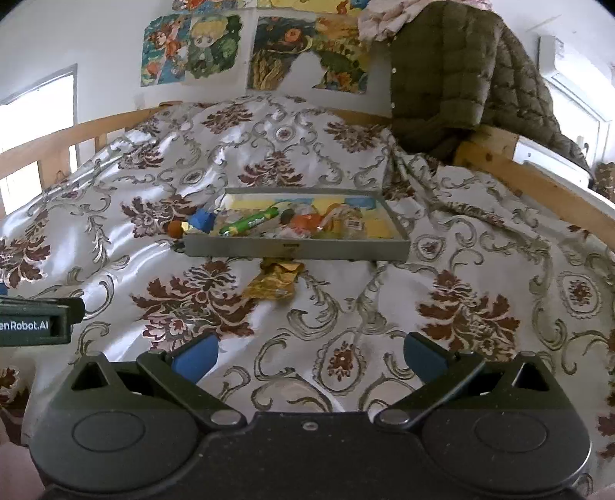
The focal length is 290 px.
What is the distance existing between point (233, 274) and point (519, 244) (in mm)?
449

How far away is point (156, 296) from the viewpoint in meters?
0.329

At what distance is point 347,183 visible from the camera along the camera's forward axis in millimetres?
720

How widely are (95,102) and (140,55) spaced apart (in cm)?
36.4

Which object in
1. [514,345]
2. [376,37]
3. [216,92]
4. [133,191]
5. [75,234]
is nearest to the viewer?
[514,345]

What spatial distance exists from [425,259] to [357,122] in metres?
0.913

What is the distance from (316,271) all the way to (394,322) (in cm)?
14.0

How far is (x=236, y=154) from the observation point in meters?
0.719

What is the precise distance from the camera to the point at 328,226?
0.438 metres

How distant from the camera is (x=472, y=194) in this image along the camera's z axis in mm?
551

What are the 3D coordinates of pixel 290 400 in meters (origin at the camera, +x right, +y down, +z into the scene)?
(-0.019, 0.119, 0.235)

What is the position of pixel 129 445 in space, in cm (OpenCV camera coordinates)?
(-3.6, 3.5, 4.0)

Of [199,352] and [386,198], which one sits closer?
[199,352]

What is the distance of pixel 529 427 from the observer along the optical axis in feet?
0.136

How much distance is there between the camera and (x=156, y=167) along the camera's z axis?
25.26 inches

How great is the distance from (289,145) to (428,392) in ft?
2.643

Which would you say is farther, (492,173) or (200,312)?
(492,173)

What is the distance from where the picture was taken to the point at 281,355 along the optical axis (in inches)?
11.65

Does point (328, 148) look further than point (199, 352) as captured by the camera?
Yes

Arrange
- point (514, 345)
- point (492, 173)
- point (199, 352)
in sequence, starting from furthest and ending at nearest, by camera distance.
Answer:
1. point (492, 173)
2. point (514, 345)
3. point (199, 352)

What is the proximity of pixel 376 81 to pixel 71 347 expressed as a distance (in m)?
1.386

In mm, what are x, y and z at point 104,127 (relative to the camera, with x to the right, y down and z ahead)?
(-651, -435, 655)

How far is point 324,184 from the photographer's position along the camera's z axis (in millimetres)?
712
